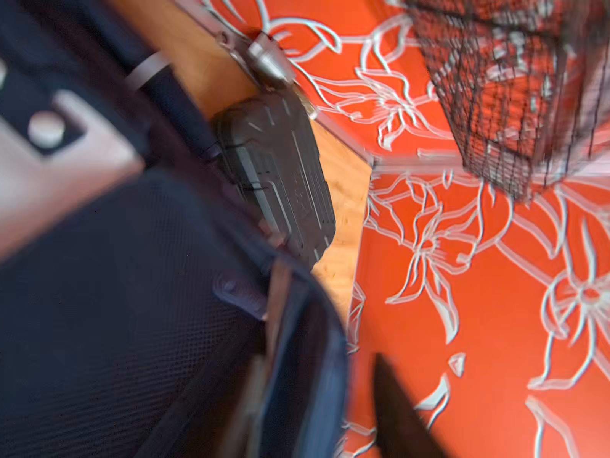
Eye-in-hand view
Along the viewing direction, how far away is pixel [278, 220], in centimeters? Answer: 34.5 cm
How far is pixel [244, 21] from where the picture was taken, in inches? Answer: 13.0 in
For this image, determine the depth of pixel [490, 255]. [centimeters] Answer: 57.4 cm
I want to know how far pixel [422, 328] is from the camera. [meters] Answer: 0.645 m
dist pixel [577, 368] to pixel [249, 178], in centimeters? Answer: 67.4 cm
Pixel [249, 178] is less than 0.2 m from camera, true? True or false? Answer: false
